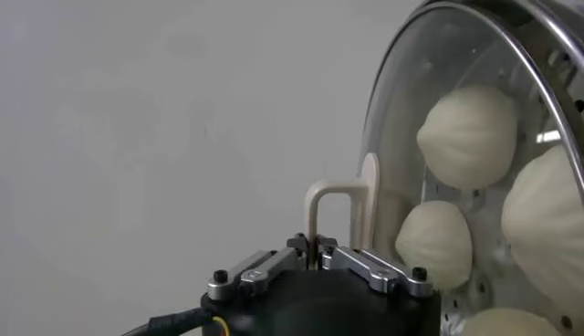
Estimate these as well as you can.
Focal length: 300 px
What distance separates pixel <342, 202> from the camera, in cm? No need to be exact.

54 cm

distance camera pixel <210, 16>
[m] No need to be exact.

0.58 m

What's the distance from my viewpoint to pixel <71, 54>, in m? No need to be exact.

0.55 m

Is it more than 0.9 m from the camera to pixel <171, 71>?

no

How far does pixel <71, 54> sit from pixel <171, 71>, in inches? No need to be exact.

7 in

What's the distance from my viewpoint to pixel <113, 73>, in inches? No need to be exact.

22 in

